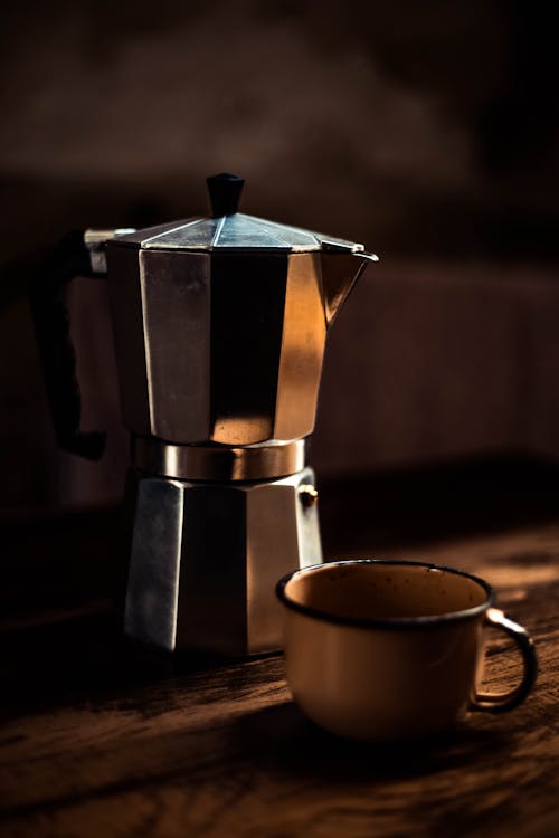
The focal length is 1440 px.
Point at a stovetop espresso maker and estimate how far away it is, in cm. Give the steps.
Pixel: (209, 409)
Edges: (209, 178), (216, 650)
Apparent size = √((216 - 209)² + (650 - 178)²) = 472 px
True size ≈ 21.4 cm
Depth = focal length × true size / apparent size = 1440 × 21.4 / 472 = 65.3 cm
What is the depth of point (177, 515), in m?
0.653
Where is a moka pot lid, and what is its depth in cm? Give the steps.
Pixel: (234, 229)
Edges: (120, 236), (363, 247)
Apparent size = √((363 - 120)² + (247 - 236)²) = 243 px
True size ≈ 10.9 cm
Depth = focal length × true size / apparent size = 1440 × 10.9 / 243 = 64.6 cm
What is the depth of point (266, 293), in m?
0.633
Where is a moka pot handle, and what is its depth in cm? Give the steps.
Pixel: (59, 337)
Edges: (66, 235), (66, 449)
Apparent size = 449 - 235 = 214 px
True size ≈ 10.4 cm
Depth = focal length × true size / apparent size = 1440 × 10.4 / 214 = 70.0 cm
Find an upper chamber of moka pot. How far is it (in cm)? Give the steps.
Pixel: (224, 324)
Edges: (157, 436), (284, 226)
Apparent size = √((284 - 157)² + (436 - 226)²) = 245 px
True size ≈ 11.0 cm
Depth = focal length × true size / apparent size = 1440 × 11.0 / 245 = 64.7 cm
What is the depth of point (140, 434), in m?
0.672
